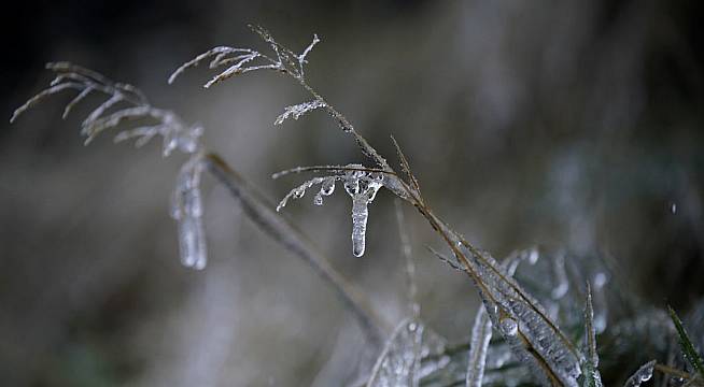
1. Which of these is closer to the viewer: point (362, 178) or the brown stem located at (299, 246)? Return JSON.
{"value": "point (362, 178)"}
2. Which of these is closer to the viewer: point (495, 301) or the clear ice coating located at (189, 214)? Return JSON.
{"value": "point (495, 301)"}
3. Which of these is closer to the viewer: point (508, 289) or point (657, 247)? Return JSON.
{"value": "point (508, 289)"}
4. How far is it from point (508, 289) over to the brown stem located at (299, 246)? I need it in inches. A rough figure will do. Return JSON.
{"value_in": 3}
